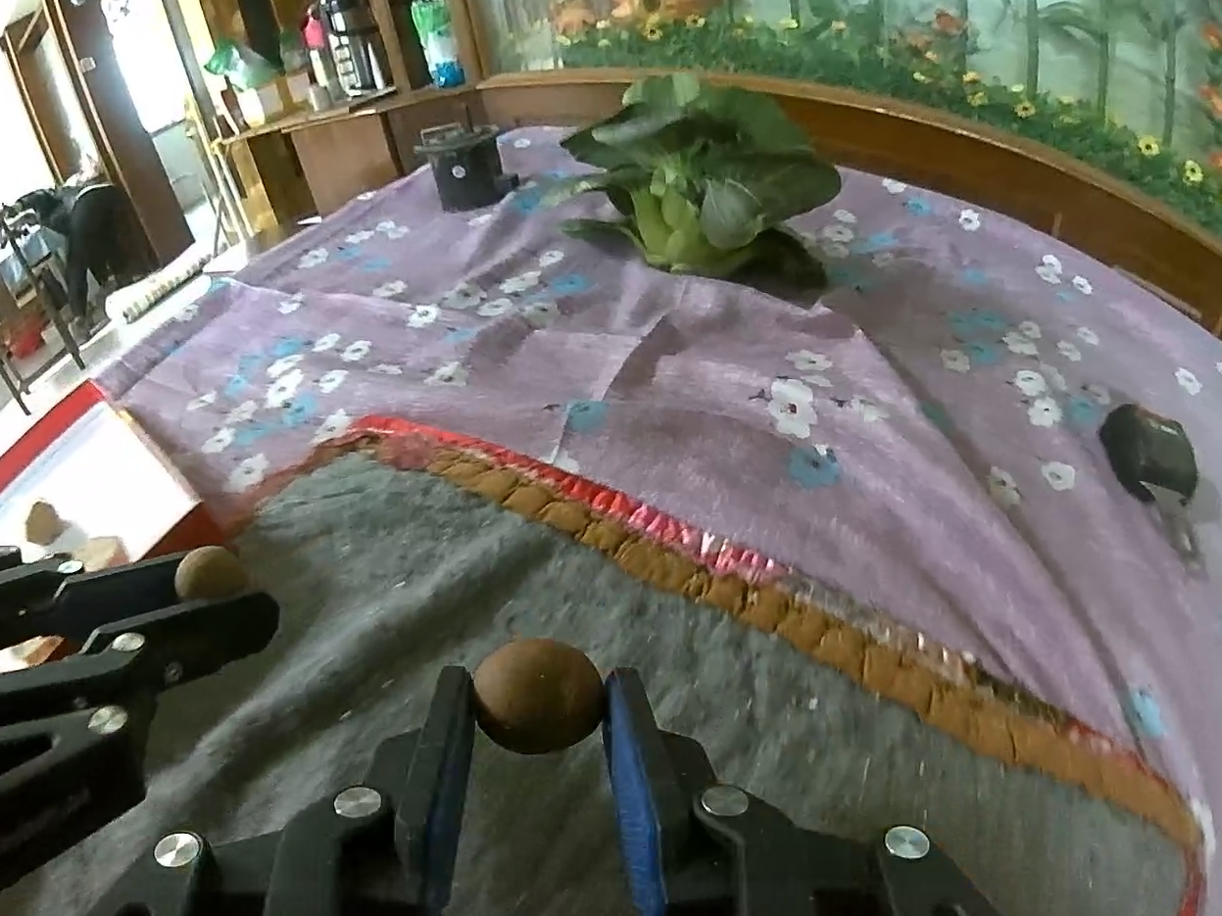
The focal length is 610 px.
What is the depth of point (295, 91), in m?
1.46
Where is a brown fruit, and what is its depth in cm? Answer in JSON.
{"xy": [540, 689], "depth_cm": 11.0}
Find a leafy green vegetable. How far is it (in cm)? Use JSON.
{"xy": [704, 171], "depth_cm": 25.8}
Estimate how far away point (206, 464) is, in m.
0.28
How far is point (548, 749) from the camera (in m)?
0.11
